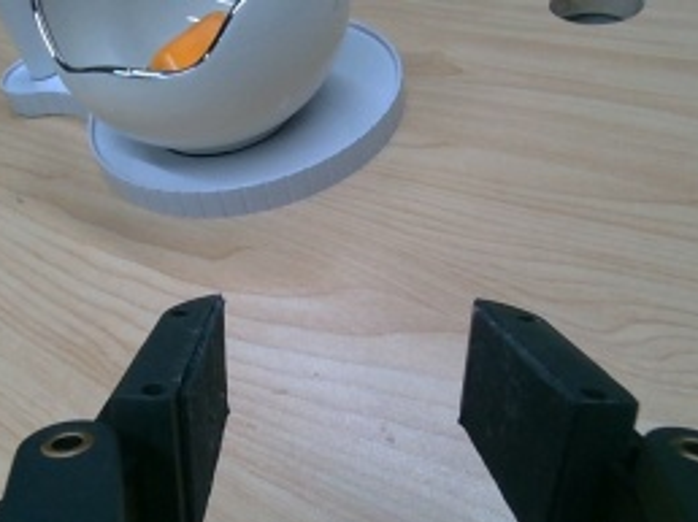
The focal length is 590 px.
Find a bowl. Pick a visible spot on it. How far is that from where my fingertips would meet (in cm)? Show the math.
Where the fingertips would meet: at (345, 358), depth ≈ 11.2 cm
Bowl: at (193, 74), depth ≈ 22.0 cm
Forward = object depth - fingertip depth = 22.0 - 11.2 = 10.8 cm
Right of the fingertips ≈ -4.8 cm
Down from the fingertips ≈ -10.0 cm
Distance = sqrt(forward^2 + right^2 + down^2) = sqrt(10.8^2 + (-4.8)^2 + (-10.0)^2) = 15.5 cm
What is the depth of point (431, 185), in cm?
26.1
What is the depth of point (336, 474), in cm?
18.7
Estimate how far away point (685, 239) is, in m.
0.220
